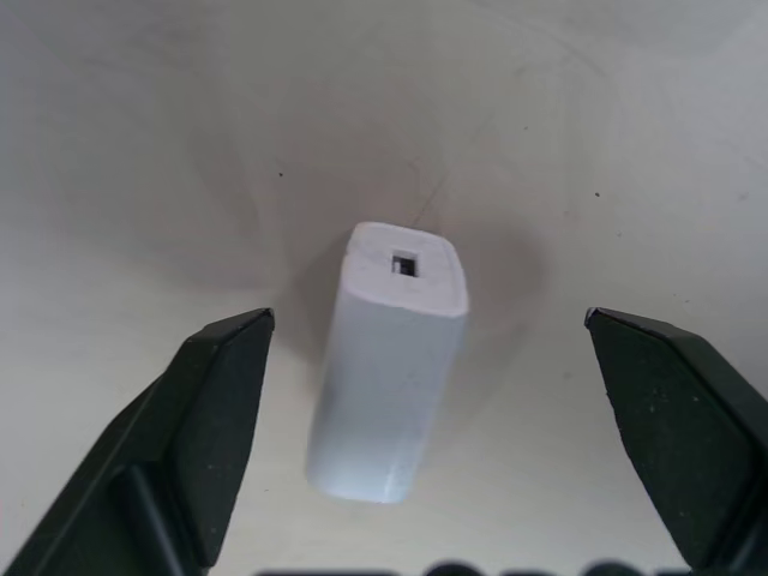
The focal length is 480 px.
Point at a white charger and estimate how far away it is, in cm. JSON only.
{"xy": [401, 311], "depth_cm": 8.0}
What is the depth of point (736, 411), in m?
0.063
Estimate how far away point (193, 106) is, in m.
0.091
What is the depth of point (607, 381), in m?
0.094
